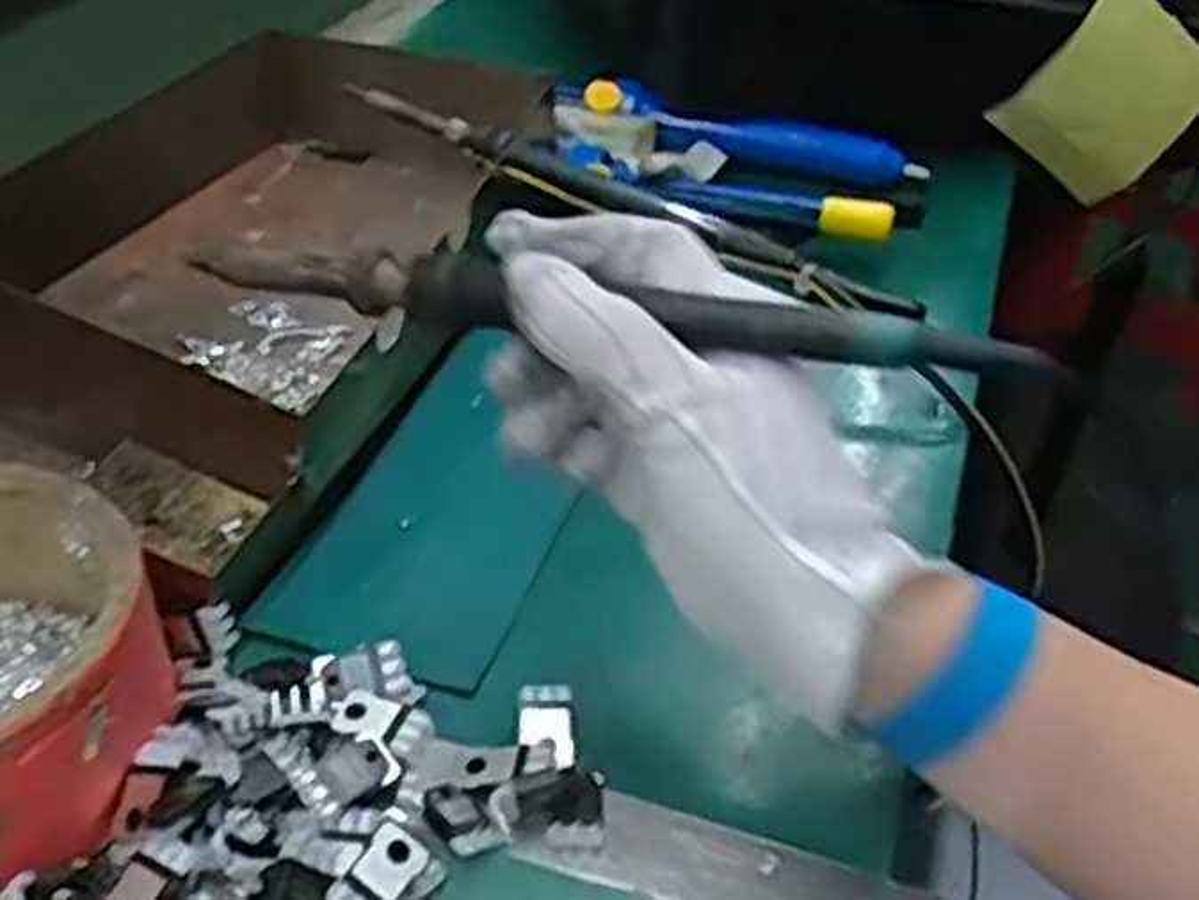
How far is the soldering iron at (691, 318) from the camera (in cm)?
34.1
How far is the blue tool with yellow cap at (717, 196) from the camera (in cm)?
63.3
